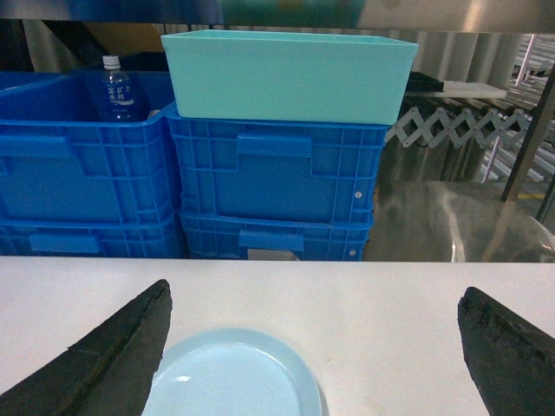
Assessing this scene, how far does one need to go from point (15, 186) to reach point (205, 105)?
304 mm

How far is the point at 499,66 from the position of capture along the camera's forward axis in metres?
1.921

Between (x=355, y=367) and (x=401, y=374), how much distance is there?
49 mm

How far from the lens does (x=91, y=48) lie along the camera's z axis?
1.247m

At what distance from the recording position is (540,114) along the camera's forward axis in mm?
1126

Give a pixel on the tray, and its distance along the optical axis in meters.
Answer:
(231, 374), 0.365 meters

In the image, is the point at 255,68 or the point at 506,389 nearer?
the point at 506,389

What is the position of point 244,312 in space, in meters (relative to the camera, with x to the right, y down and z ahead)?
(-0.050, 0.123, 0.447)

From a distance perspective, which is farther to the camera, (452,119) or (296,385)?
(452,119)

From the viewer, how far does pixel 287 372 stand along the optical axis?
1.207 ft

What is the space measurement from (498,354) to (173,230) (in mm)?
532

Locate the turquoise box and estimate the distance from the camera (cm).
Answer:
[286,73], 44.0 cm

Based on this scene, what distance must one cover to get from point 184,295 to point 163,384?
13.2 centimetres

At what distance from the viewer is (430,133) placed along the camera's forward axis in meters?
1.402

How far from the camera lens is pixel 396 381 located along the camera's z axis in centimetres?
36.3

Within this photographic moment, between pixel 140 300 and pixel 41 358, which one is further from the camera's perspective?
pixel 41 358

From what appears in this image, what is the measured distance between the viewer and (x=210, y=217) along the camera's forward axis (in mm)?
552

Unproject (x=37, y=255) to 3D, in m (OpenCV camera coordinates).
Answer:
(-0.395, 0.062, 0.559)

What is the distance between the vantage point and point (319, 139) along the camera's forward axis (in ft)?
1.596
